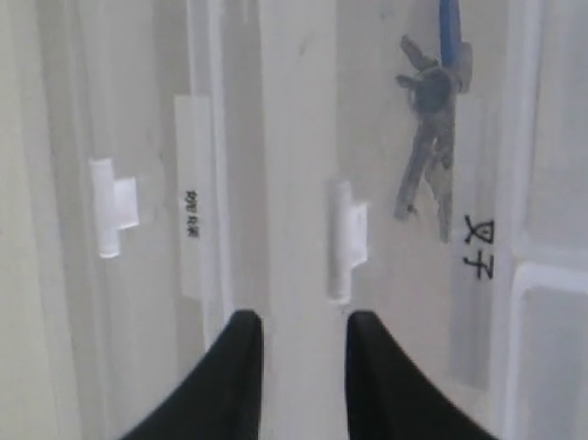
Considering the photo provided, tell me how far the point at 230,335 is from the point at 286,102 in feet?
0.272

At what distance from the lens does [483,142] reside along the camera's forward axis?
0.134m

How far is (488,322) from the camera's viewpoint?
0.139m

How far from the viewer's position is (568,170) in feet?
0.411

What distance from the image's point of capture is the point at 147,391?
21.6 cm

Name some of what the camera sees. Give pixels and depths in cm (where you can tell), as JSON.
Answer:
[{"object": "keys", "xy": [433, 128]}, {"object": "white handle", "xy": [345, 239]}, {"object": "blue fob", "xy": [448, 27], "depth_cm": 14.1}]

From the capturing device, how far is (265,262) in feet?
0.582

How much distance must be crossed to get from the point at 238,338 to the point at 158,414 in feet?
0.080

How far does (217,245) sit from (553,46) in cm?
10.9

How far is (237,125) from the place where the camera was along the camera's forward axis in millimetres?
173

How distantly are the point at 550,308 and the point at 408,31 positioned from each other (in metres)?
0.076

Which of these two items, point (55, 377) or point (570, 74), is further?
point (55, 377)

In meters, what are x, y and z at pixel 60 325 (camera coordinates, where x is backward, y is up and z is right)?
(-0.199, -0.035, -0.077)

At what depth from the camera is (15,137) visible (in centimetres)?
17.9

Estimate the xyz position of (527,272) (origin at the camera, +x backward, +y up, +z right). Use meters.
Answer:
(-0.131, -0.012, 0.053)

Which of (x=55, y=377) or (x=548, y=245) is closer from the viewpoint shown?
(x=548, y=245)

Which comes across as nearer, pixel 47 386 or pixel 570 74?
pixel 570 74

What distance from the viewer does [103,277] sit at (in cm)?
20.6
